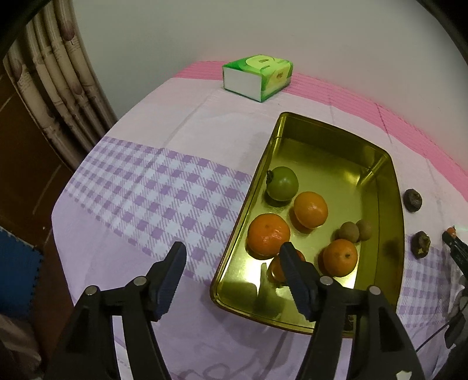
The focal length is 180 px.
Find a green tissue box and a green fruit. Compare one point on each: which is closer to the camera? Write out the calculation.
Green tissue box: at (257, 77), depth ~ 26.9 cm
Green fruit: at (281, 180), depth ~ 18.1 cm
Depths: 18.1 < 26.9
Closer: green fruit
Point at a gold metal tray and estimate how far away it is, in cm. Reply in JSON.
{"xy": [335, 164], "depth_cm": 23.0}
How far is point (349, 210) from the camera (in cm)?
19.5
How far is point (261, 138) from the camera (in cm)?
25.6
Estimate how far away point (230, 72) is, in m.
0.29
